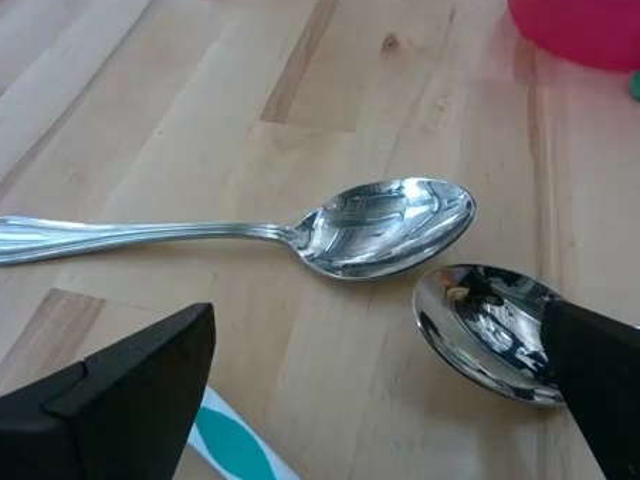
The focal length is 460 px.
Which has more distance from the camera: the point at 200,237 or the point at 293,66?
the point at 293,66
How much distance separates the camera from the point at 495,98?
approx. 20.6 centimeters
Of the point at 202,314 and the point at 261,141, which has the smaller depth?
the point at 202,314
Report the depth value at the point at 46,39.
approx. 25.8 centimeters
